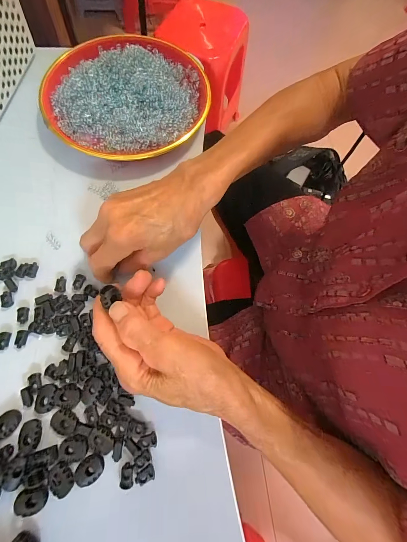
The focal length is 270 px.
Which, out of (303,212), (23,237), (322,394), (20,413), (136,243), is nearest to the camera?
(136,243)

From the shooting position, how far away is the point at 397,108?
9.09 inches

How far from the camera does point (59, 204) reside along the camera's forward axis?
29.6 cm

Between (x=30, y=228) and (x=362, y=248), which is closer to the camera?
(x=362, y=248)

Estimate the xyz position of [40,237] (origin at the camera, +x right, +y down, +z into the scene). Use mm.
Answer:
(-186, -41, 283)

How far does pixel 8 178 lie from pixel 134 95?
0.638ft

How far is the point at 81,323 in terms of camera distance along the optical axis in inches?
10.29

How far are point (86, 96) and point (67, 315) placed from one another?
0.271m

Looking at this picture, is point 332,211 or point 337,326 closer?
point 337,326

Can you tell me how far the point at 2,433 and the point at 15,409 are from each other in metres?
0.017

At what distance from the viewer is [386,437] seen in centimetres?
23.5

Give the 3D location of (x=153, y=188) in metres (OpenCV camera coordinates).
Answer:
(-0.045, -0.076, 0.224)

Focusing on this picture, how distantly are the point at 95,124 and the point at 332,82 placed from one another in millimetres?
279

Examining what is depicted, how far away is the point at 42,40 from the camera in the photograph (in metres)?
1.236

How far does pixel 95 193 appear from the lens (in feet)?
0.990

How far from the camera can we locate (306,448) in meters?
0.248

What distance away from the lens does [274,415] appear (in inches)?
9.54

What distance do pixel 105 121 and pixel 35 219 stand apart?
0.153 metres

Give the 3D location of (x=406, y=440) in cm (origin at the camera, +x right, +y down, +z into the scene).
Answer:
(13.5, 10.9, 21.7)

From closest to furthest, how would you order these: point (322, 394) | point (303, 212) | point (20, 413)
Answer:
point (20, 413) < point (322, 394) < point (303, 212)

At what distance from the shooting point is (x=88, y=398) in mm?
245

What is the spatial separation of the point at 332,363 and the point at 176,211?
198 millimetres

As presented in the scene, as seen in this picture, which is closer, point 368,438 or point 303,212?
point 368,438
